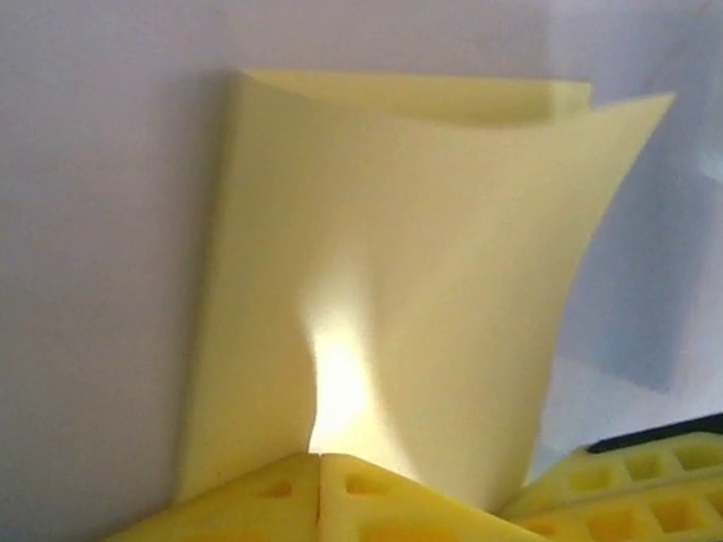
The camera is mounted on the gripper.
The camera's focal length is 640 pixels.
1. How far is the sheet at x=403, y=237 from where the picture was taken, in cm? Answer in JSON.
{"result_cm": 9.8}
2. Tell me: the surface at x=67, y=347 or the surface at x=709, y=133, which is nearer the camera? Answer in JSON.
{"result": "surface at x=67, y=347"}
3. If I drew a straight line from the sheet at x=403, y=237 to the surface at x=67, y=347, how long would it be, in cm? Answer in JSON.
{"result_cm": 5.4}
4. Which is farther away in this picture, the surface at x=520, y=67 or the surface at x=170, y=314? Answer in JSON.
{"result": "surface at x=520, y=67"}
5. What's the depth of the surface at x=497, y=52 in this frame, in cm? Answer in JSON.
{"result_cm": 10.1}
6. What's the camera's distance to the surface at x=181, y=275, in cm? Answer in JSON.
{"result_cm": 6.7}
